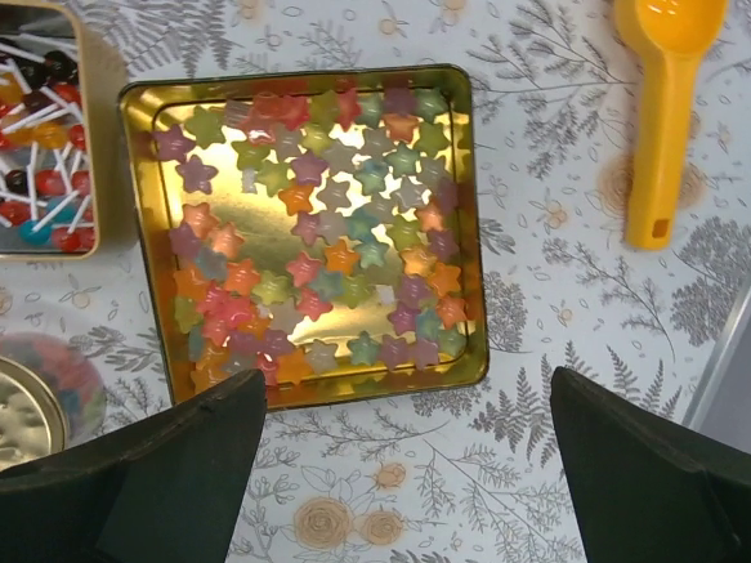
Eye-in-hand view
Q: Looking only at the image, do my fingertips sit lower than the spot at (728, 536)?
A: no
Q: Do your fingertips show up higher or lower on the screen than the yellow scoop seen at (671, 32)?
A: lower
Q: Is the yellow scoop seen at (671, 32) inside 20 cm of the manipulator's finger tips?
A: no
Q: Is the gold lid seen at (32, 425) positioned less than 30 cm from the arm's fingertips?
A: yes
